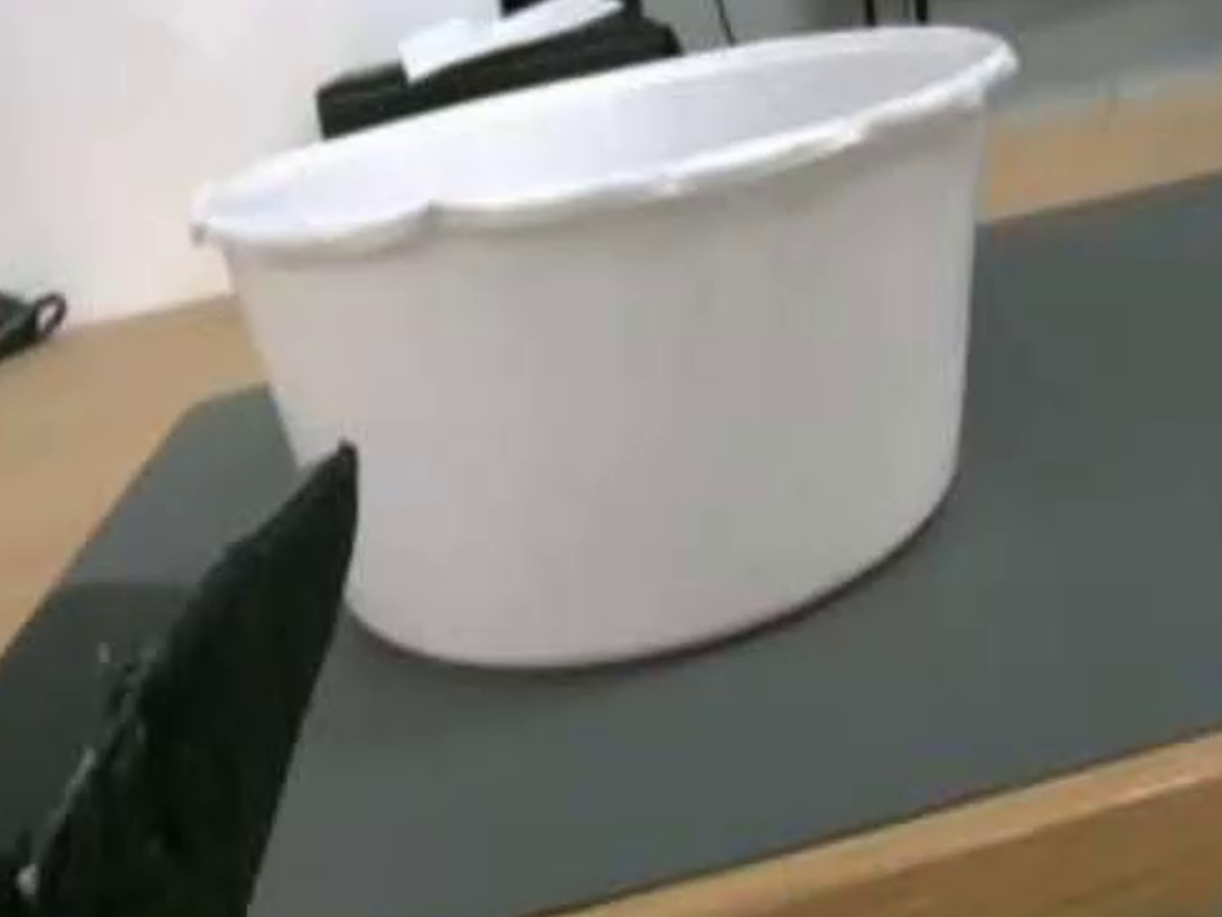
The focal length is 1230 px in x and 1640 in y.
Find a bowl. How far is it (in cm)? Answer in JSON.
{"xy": [628, 343], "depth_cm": 27.2}
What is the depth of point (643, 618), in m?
0.301
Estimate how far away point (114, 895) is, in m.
0.086
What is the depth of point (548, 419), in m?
0.278
